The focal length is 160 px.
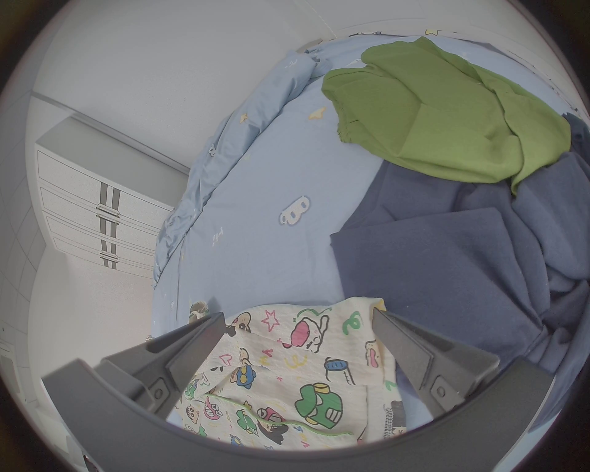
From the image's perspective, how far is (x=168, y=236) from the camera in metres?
0.70

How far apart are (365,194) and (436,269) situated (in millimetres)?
98

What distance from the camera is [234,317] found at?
7.76 inches

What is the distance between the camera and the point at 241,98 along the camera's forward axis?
1.00 metres

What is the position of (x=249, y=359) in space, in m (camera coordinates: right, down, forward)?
(-0.050, 0.137, 0.147)

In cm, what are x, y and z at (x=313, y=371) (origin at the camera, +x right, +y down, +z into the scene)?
(1.6, 11.5, 11.1)

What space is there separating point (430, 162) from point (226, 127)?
0.62 metres

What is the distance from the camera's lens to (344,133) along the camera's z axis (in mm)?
179

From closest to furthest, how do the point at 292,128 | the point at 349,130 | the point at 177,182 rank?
the point at 349,130 → the point at 292,128 → the point at 177,182

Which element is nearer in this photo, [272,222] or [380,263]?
[380,263]

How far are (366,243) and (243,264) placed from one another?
19.4 cm

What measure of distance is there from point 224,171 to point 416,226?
0.51 meters

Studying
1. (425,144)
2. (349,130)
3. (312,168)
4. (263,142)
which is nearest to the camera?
(425,144)

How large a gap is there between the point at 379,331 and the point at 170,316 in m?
0.72

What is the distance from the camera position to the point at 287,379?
0.13 metres

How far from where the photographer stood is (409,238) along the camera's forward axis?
10.4 centimetres

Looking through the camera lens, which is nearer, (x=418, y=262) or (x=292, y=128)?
(x=418, y=262)

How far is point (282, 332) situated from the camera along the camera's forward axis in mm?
143

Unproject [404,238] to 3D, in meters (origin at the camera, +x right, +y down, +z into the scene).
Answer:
(0.083, 0.001, 0.107)

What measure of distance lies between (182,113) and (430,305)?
1698 mm

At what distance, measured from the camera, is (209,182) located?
19.08 inches

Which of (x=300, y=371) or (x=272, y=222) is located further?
(x=272, y=222)

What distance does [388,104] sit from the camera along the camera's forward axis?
4.31 inches
